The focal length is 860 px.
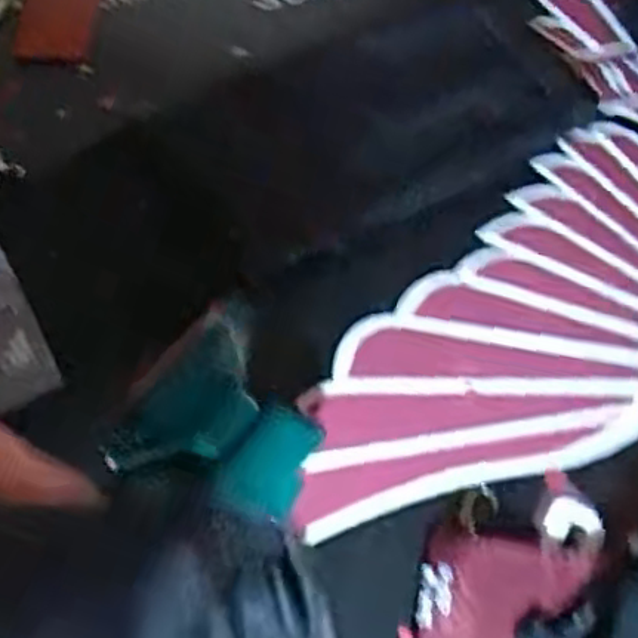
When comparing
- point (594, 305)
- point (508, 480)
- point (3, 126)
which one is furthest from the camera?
point (3, 126)

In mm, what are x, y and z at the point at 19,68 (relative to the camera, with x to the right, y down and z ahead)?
(-203, -170, 568)

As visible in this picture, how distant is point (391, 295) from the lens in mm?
474

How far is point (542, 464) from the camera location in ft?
1.43

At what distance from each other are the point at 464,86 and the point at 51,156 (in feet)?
0.88

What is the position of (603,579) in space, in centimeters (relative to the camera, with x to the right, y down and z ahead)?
(12.5, 11.5, 39.8)

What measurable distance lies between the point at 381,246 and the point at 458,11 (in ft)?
0.65

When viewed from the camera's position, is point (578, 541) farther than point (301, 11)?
No

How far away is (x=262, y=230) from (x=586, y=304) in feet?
0.61

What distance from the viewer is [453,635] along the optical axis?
0.39 metres

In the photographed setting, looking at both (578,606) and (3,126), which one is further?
(3,126)

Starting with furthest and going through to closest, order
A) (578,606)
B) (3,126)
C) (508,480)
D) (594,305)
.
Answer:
(3,126), (594,305), (508,480), (578,606)

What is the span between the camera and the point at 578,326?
47.6 centimetres

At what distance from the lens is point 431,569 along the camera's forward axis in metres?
0.40

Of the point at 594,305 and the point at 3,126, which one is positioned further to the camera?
the point at 3,126

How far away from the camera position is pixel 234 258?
1.621ft

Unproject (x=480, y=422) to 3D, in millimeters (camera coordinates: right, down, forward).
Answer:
(81, 52, 447)

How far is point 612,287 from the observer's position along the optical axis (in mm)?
488

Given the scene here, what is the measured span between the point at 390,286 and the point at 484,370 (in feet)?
0.22

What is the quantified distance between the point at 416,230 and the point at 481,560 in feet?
0.63

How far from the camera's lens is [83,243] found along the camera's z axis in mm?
500

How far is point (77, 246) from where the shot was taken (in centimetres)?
49.8

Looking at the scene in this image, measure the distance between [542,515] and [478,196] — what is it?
19.3cm
